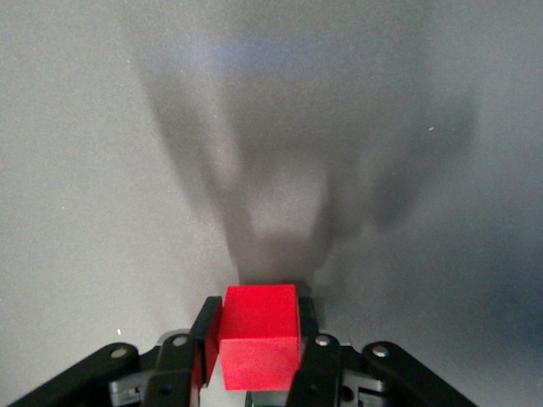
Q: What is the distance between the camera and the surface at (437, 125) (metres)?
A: 0.141 metres
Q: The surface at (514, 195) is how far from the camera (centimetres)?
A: 15.3 centimetres
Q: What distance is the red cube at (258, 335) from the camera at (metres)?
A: 0.136 metres
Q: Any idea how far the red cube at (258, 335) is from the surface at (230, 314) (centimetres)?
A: 1.7 centimetres
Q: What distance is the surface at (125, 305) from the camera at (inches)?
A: 7.4 inches
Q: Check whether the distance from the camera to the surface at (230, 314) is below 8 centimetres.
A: nope
